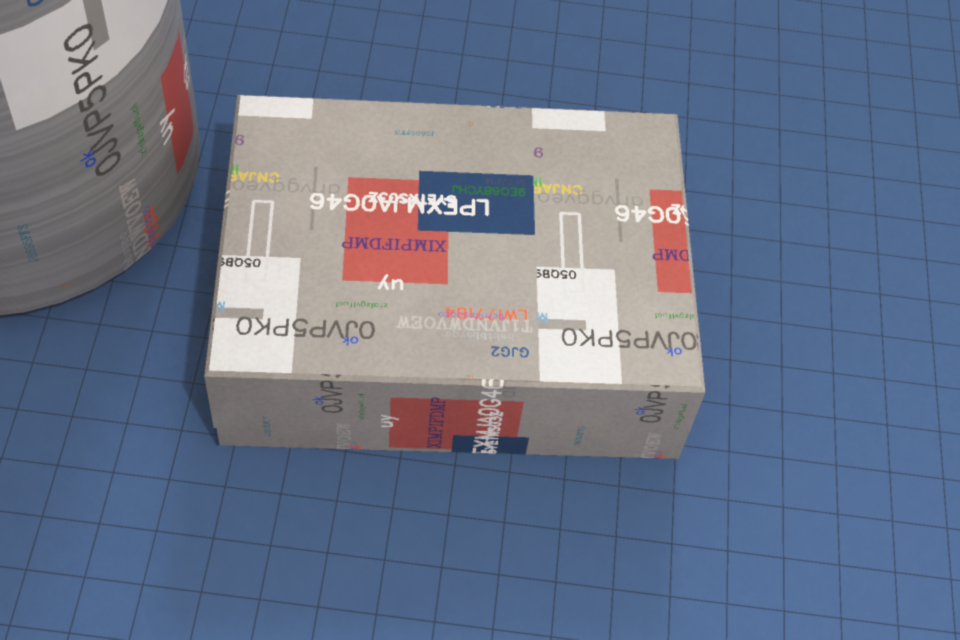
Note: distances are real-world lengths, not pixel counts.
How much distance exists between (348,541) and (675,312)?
73 mm

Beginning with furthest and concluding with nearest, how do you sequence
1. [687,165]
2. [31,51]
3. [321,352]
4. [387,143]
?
[687,165]
[387,143]
[321,352]
[31,51]

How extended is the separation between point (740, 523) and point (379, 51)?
136mm

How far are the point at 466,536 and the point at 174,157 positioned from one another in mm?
93

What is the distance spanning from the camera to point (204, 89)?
318 millimetres

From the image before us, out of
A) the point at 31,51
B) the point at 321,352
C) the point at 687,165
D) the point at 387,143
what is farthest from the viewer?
the point at 687,165

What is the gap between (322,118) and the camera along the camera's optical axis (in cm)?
28.1

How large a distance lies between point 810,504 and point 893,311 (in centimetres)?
5.0

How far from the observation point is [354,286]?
0.26 metres

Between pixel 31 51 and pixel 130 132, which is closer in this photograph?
pixel 31 51

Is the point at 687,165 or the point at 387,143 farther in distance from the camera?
the point at 687,165

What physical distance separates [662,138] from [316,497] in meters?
0.10

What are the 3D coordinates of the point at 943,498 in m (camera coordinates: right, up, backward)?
(0.089, -0.034, -0.276)

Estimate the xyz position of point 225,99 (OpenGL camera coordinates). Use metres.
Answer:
(-0.056, 0.049, -0.317)

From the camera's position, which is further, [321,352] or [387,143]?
[387,143]

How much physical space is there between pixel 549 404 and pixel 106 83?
0.10 metres

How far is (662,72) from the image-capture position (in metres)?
0.33

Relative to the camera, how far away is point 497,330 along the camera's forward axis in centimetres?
25.7

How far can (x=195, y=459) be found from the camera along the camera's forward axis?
0.884 feet

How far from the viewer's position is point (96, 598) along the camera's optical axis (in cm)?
25.4

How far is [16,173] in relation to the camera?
245 millimetres

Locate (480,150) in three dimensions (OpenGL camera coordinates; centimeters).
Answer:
(0.0, 3.3, -27.9)

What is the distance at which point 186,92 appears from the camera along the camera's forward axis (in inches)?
11.00
